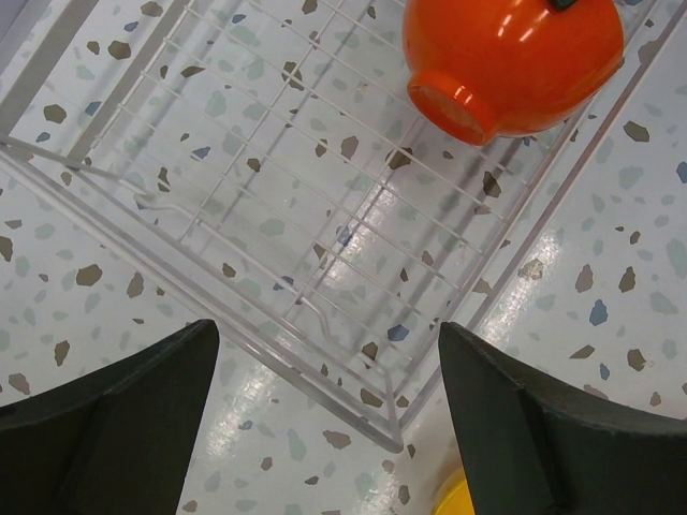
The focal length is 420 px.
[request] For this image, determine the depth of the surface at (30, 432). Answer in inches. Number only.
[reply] 2.4
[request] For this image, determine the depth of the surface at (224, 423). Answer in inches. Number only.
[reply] 12.2
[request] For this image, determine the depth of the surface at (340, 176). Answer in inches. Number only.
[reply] 12.3
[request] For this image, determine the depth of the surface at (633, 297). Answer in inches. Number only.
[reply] 11.8
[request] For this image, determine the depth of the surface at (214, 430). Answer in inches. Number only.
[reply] 12.2
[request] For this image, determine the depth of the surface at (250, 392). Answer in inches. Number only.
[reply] 12.2
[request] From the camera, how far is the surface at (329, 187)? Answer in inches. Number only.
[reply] 12.3
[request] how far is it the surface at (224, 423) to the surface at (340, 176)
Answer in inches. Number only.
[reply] 8.0
